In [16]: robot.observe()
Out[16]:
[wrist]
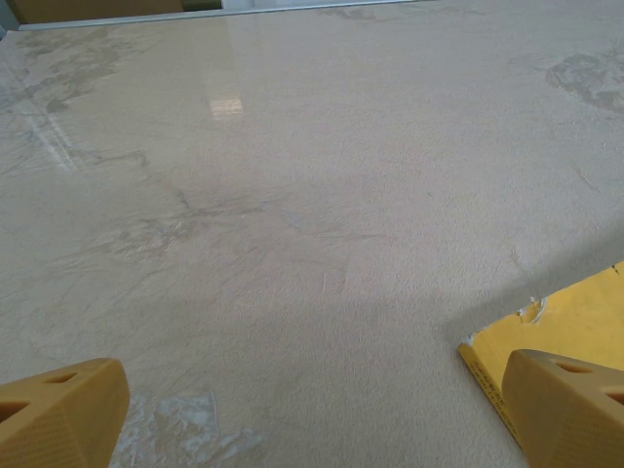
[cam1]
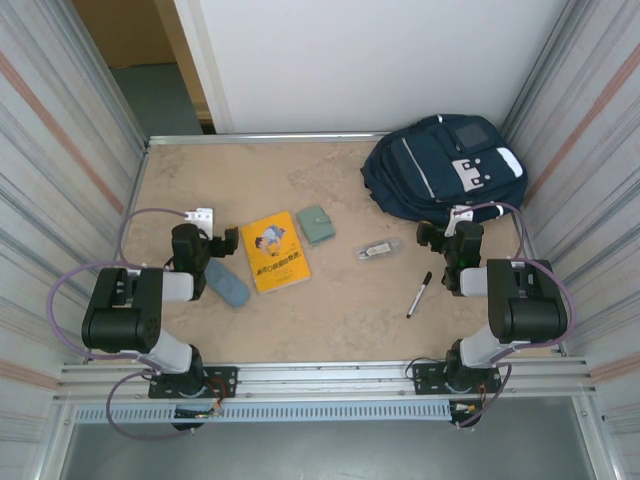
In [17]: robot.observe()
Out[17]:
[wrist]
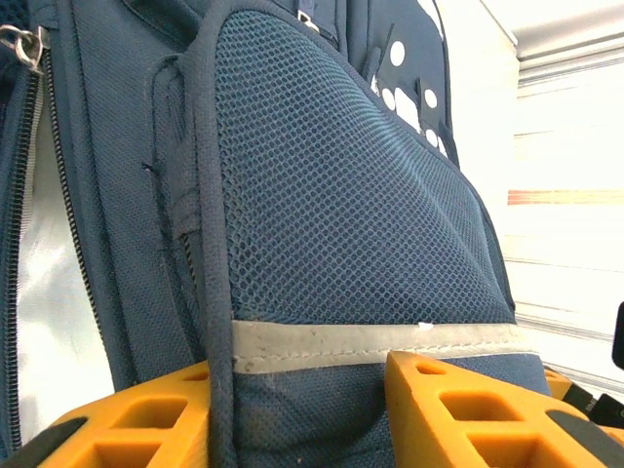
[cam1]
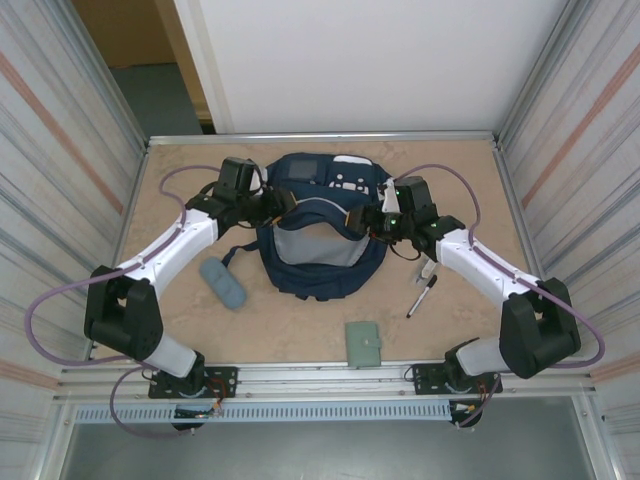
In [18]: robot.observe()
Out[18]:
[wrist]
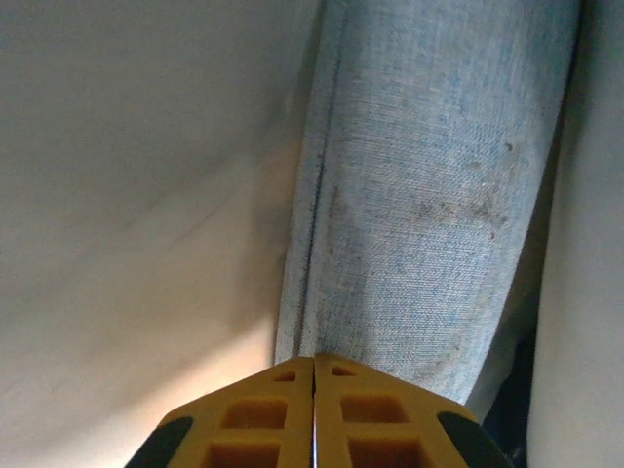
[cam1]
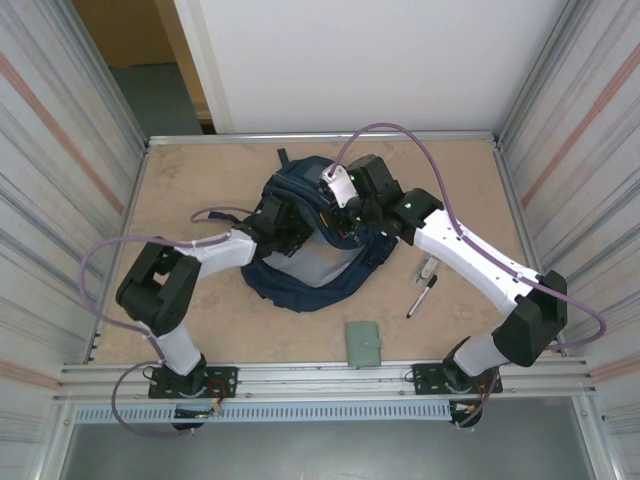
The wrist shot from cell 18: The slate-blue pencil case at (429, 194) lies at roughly 89 mm from the camera.
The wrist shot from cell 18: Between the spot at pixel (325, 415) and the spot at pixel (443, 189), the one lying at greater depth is the spot at pixel (443, 189).
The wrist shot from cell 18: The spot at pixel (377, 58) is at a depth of 81 mm.
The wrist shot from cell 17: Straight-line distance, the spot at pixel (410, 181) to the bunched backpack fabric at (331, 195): 34 mm.
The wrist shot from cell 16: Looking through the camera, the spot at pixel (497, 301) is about 167 mm away.
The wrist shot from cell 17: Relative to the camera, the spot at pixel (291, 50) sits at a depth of 96 mm.
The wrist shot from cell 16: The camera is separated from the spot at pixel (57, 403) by 70 mm.
